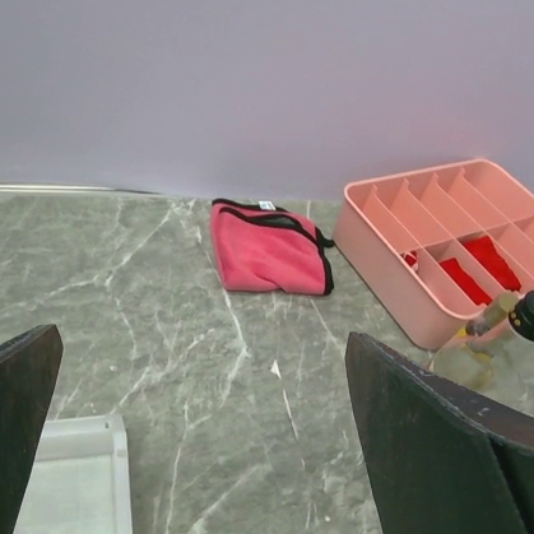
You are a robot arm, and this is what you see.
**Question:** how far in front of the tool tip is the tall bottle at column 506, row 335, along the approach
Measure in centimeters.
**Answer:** 11 cm

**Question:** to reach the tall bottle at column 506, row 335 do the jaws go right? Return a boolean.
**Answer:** True

